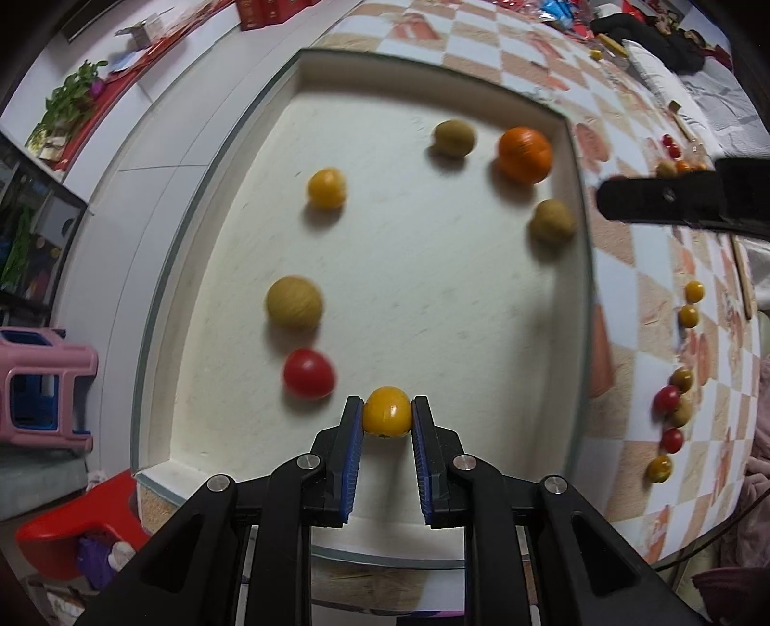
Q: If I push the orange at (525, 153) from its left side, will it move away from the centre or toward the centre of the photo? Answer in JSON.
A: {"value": "away from the centre"}
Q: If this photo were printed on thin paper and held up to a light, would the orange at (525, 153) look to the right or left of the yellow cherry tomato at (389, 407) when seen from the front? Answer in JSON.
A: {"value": "right"}
